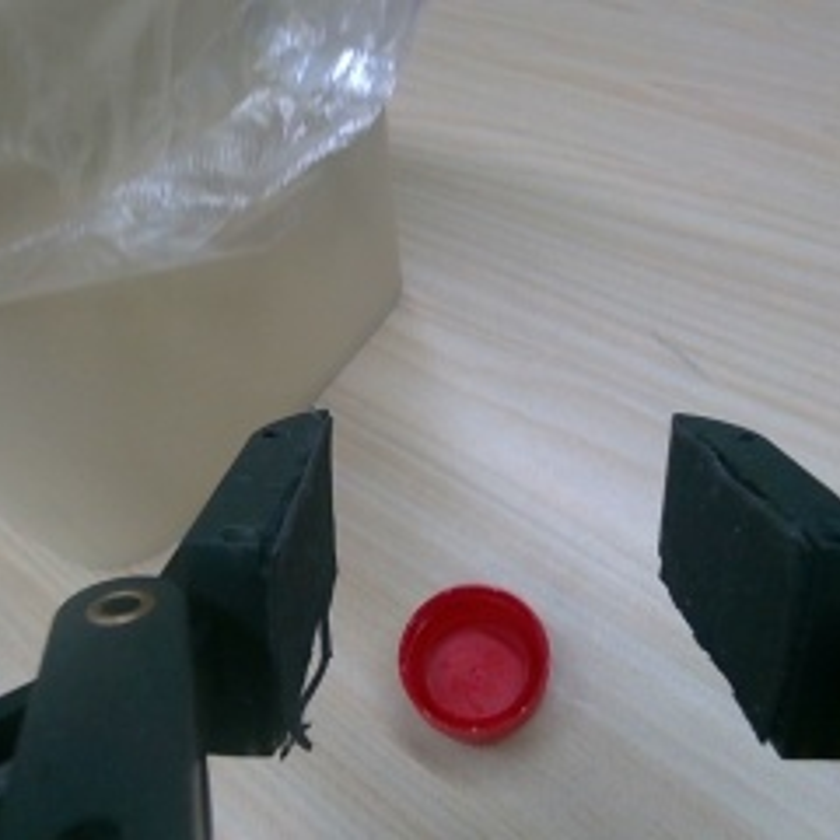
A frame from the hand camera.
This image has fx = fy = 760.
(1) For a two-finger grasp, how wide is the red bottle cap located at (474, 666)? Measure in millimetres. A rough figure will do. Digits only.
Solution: 32
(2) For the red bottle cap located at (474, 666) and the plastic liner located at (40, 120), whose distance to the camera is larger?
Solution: red bottle cap
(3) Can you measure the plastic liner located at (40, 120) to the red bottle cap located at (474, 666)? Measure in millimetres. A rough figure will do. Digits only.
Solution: 135
